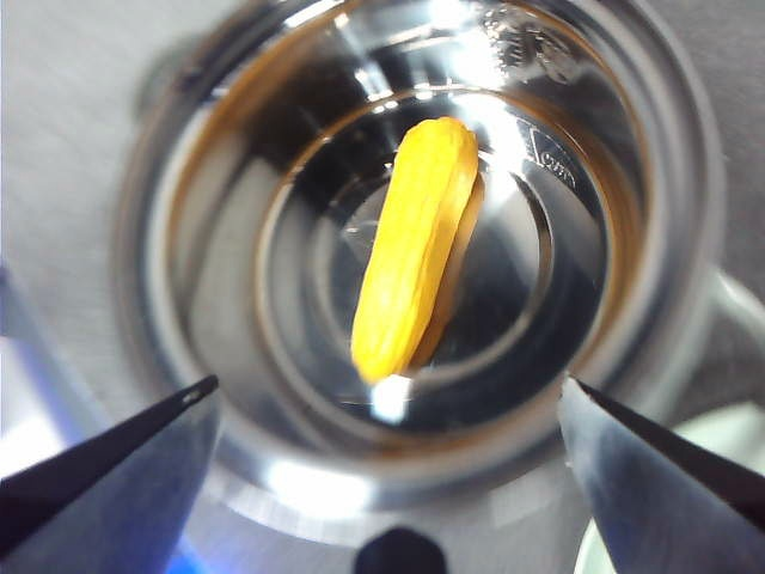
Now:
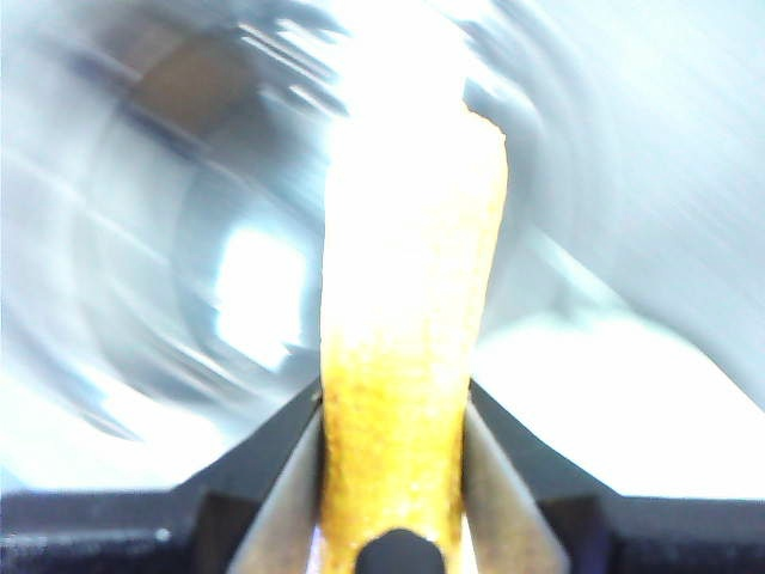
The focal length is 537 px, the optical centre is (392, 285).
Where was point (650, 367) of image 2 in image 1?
out of view
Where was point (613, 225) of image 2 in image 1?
out of view
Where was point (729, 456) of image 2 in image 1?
out of view
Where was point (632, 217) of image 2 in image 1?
out of view
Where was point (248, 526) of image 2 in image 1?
on the gripper
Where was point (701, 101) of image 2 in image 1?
out of view
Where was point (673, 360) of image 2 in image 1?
out of view
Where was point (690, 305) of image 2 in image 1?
out of view
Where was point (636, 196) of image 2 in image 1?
out of view
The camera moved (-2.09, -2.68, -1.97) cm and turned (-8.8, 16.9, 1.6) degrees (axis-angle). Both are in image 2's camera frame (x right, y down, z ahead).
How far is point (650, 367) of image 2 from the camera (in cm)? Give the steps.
Match in image 1: out of view, so can't triangulate
Estimated depth ≈ 33.3 cm
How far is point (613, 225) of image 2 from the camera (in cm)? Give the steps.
Match in image 1: out of view, so can't triangulate
Estimated depth ≈ 34.5 cm
